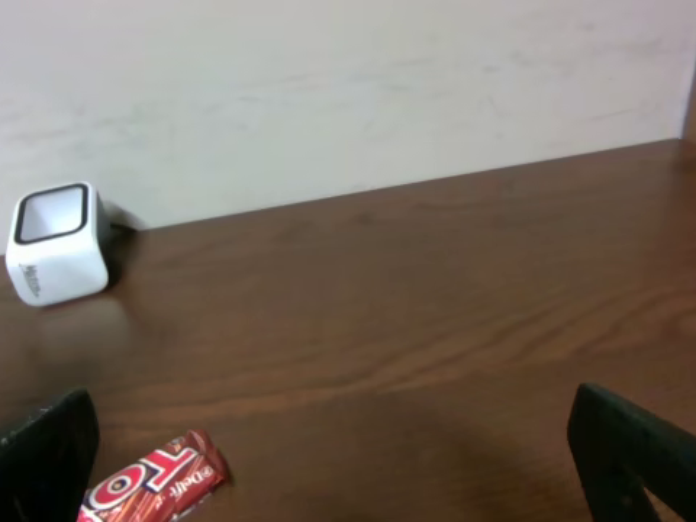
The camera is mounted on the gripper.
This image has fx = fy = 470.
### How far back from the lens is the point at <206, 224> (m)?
Approximately 0.585 m.

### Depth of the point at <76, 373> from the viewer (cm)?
Approximately 36.7 cm.

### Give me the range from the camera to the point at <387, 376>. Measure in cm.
Approximately 33.2 cm.

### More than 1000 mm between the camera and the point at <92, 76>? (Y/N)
N.

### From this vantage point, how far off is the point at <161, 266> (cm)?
Approximately 50.4 cm.

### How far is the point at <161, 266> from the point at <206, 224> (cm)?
Approximately 10.0 cm.

